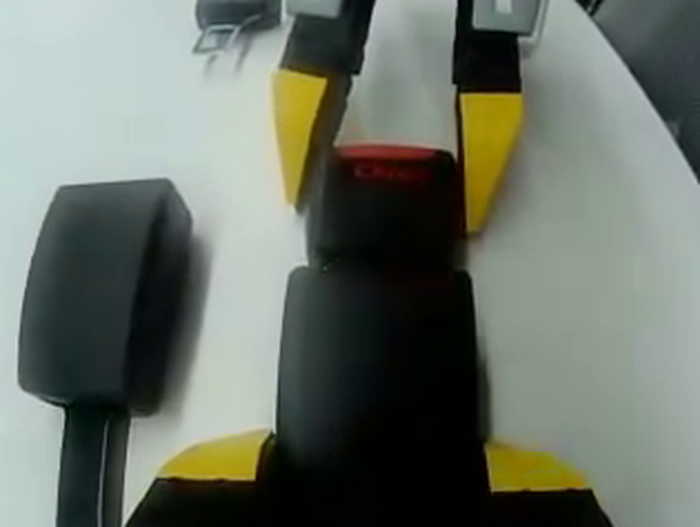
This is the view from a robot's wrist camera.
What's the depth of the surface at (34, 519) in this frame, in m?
Around 0.109 meters
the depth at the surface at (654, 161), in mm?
Around 194 millimeters
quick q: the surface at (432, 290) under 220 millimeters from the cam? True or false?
True
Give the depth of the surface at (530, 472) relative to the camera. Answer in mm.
Around 90 millimeters
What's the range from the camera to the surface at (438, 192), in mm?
Around 146 millimeters
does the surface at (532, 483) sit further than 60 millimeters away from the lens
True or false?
True
